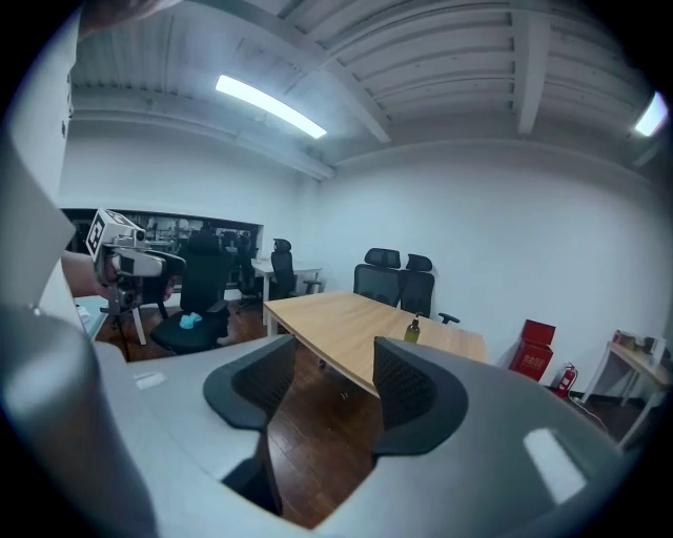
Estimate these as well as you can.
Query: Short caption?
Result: Gripper view of a white-walled office
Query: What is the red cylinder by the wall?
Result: It is a fire extinguisher.
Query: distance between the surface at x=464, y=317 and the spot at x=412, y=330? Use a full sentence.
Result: Taking depth into account, the surface at x=464, y=317 and the spot at x=412, y=330 are 3.7 feet apart.
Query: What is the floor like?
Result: Dark brown wood-look flooring
